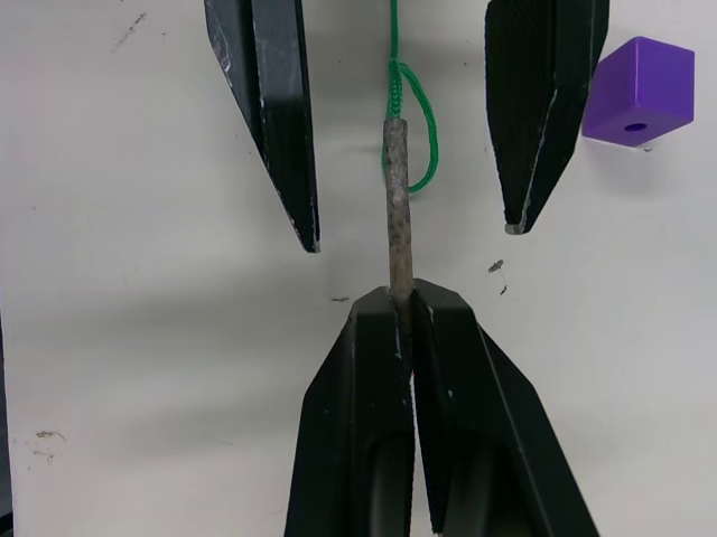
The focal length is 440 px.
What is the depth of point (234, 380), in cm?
14.2
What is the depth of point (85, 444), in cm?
13.0
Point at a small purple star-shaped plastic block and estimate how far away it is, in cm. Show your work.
Pixel: (641, 100)
Edge pixels: (632, 146), (656, 41)
Apparent size = sqrt((656 - 632)^2 + (146 - 41)^2) = 108 px
Real size: about 4.2 cm
Depth = focal length * real size / apparent size = 440 * 4.2 / 108 = 17.1 cm
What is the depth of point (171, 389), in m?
0.138
